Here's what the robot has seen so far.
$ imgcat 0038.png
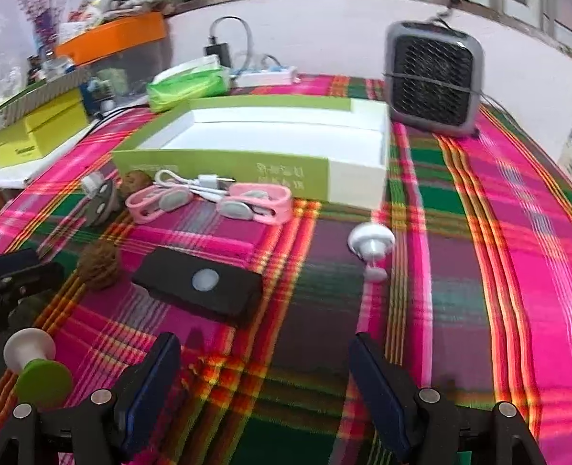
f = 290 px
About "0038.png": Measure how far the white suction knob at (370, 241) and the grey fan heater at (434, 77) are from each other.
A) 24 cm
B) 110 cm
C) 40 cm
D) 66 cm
A
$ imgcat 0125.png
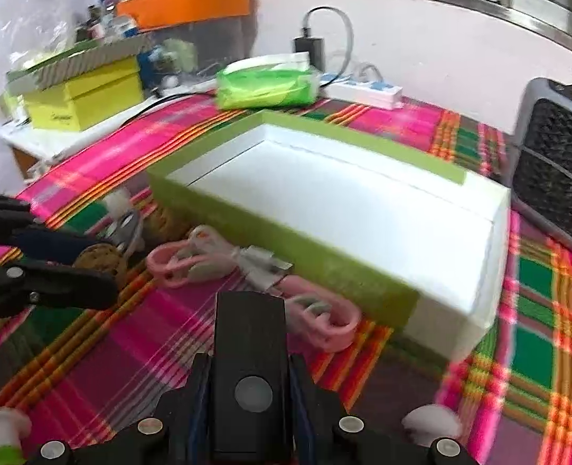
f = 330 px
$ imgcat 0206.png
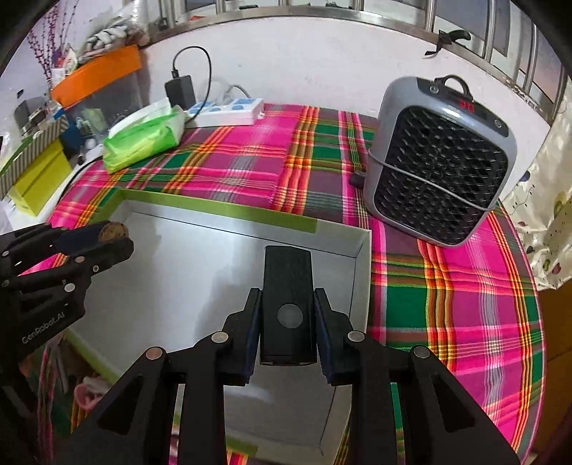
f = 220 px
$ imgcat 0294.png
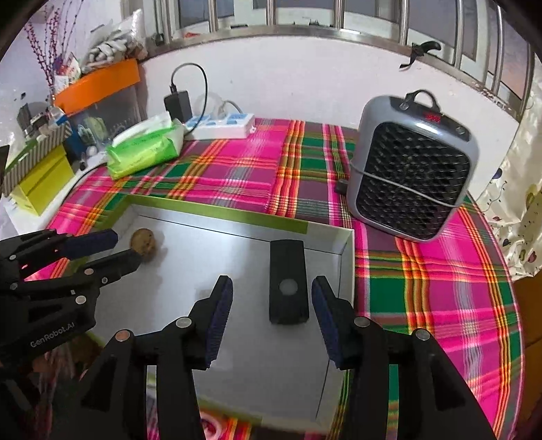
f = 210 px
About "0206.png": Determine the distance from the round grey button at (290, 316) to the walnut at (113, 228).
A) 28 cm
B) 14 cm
B
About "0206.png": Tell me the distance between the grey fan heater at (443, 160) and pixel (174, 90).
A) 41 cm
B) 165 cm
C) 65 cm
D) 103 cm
A
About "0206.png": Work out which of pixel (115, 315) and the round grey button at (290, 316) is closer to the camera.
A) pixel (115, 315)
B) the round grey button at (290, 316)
B
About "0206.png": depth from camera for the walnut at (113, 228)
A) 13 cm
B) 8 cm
A
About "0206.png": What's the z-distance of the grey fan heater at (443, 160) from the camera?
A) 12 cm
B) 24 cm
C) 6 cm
A
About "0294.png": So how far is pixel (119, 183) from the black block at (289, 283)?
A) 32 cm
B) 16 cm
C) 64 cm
A
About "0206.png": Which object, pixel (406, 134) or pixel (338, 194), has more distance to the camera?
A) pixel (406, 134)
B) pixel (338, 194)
B
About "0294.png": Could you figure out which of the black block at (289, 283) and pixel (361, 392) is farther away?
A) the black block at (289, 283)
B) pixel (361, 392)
A
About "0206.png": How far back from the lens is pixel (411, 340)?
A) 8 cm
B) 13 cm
B
